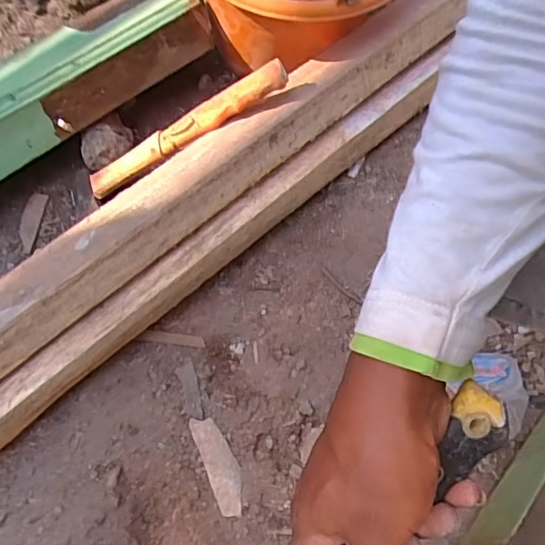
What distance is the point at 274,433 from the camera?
505mm

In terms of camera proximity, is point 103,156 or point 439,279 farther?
point 103,156

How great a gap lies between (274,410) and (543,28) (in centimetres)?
38.8

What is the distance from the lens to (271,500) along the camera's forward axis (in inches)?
18.88

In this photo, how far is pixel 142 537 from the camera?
0.46 metres

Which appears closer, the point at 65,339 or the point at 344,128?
the point at 65,339

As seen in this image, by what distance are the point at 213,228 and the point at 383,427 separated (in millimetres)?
302

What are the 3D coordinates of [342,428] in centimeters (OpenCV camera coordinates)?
(3.3, 7.4, 24.7)

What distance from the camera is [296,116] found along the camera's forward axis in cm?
50.0

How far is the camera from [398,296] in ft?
0.79

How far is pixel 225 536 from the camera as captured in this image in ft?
1.53

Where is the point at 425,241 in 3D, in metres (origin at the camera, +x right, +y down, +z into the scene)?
(0.070, -0.014, 0.241)

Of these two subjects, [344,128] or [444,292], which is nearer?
[444,292]

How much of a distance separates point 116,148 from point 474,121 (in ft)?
1.36

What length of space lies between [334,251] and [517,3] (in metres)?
0.35

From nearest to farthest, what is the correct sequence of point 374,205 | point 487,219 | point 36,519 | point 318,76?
point 487,219, point 36,519, point 318,76, point 374,205

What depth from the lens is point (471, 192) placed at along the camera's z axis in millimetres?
235

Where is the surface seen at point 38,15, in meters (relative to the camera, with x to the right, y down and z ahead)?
(-0.321, -0.352, 0.717)

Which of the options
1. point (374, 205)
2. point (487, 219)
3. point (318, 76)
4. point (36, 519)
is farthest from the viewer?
point (374, 205)

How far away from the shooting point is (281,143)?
504mm

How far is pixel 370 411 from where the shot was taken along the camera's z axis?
9.46 inches

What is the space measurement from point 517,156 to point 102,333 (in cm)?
34.5

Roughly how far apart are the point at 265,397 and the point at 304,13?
14.20 inches
